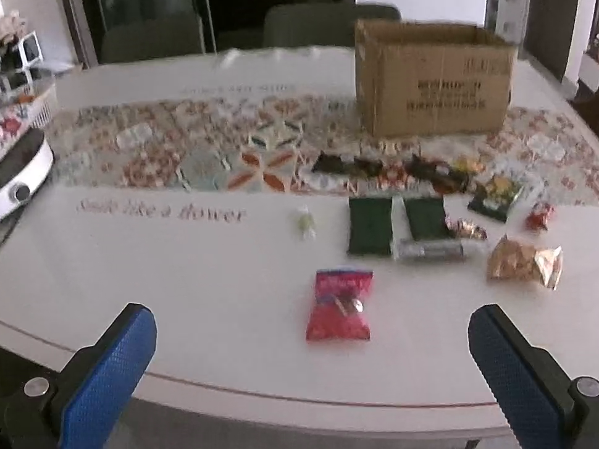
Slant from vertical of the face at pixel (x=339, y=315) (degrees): 88°
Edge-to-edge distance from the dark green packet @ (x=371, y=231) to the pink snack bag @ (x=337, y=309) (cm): 3.7 cm
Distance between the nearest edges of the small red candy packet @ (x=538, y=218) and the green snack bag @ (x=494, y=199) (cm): 2.4 cm
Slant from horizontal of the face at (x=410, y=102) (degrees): 89°
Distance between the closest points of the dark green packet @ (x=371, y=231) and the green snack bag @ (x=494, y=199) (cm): 10.2 cm
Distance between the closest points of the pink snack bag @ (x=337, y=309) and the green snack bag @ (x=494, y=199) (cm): 16.9 cm
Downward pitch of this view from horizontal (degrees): 44°
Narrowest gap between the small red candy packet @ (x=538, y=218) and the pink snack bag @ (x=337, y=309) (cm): 20.6 cm
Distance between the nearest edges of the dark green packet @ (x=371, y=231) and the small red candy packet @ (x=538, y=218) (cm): 16.6 cm
